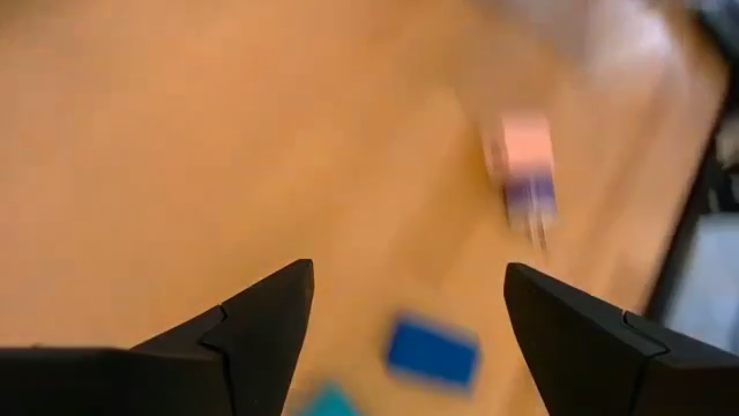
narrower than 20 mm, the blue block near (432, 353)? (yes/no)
no
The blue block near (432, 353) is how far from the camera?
It's 25.9 cm away.
